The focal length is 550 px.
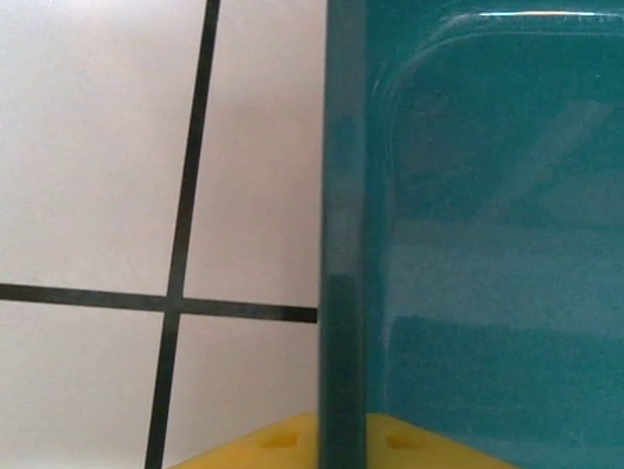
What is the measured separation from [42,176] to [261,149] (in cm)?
5.3

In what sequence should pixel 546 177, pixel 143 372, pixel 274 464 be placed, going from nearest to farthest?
pixel 274 464 → pixel 143 372 → pixel 546 177

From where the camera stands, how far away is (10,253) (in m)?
0.13

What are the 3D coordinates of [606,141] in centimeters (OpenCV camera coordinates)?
(8.5, -2.7, 15.5)

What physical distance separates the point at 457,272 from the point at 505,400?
3.3 centimetres

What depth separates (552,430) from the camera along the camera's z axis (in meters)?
0.13

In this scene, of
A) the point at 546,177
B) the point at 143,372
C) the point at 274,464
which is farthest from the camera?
the point at 546,177

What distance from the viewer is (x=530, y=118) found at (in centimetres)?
15.5

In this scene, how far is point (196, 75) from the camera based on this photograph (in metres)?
0.14

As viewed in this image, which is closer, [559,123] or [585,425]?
[585,425]

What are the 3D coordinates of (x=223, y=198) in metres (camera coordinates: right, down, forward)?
(-0.022, -0.009, 0.137)

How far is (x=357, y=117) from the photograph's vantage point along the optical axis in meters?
0.08

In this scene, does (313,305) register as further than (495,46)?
No

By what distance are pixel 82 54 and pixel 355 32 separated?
0.290 feet

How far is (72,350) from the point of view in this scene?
126 mm

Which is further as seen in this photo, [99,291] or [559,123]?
[559,123]

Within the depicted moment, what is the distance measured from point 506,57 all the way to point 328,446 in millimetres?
134

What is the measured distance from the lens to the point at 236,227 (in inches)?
5.33

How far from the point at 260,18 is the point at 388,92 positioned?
0.04m

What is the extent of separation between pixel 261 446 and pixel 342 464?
0.050 ft

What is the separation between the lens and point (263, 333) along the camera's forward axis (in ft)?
0.43

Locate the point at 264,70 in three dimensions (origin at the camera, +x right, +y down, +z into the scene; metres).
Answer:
(-0.012, -0.043, 0.146)

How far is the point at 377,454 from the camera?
7.5cm
